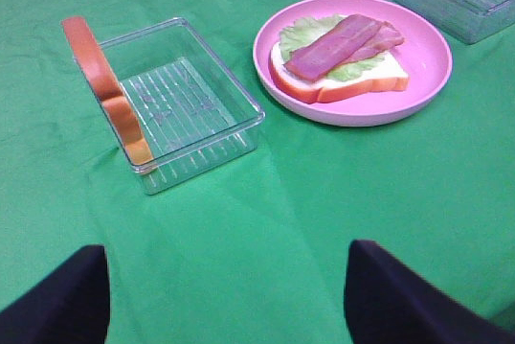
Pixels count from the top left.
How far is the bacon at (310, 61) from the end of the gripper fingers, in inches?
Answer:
I'd put it at 16.2 inches.
